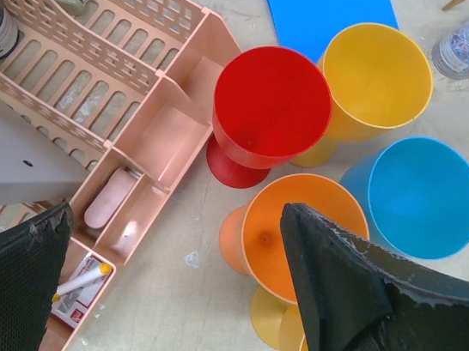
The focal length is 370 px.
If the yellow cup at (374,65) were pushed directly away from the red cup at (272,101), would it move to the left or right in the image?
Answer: Right.
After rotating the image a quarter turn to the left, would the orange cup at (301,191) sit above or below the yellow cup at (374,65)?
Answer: Below.
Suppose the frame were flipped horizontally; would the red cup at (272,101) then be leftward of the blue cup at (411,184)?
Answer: No.
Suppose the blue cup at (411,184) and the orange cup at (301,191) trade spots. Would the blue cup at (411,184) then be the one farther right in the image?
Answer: No.
